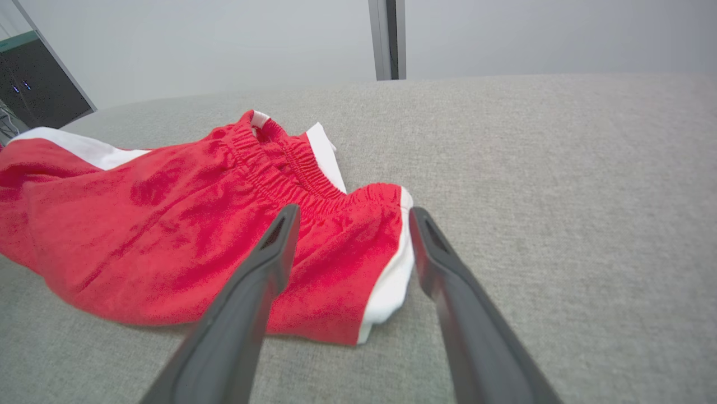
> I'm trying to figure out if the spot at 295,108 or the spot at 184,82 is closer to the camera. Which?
the spot at 295,108
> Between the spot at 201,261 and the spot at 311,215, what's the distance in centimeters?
6.3 cm
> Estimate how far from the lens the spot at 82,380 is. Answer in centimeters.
12.9 cm
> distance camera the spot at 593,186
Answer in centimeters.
16.3 cm
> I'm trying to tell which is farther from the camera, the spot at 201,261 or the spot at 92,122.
the spot at 92,122
